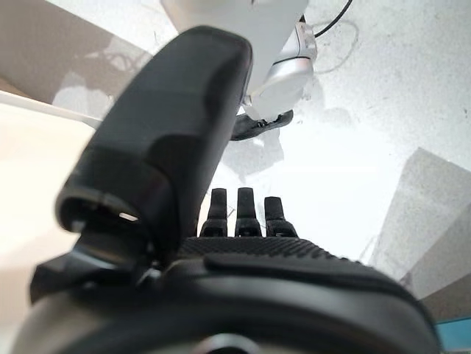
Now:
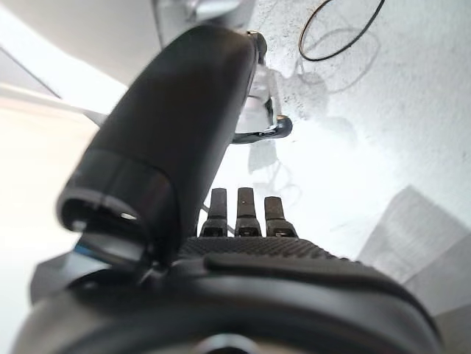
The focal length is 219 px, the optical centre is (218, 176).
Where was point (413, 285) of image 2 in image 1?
[441, 250]
